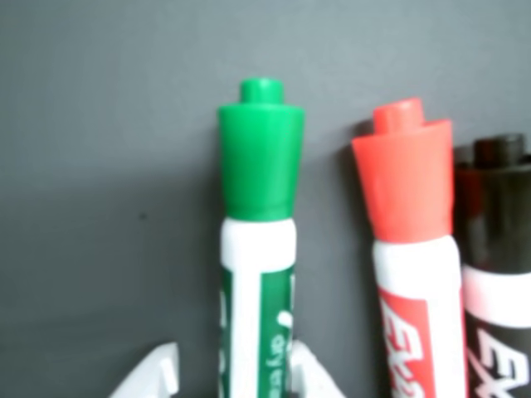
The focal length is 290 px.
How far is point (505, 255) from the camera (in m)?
0.059
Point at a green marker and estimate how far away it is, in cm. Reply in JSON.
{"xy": [260, 128], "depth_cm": 5.4}
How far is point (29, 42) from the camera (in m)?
0.066
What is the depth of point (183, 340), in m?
0.087
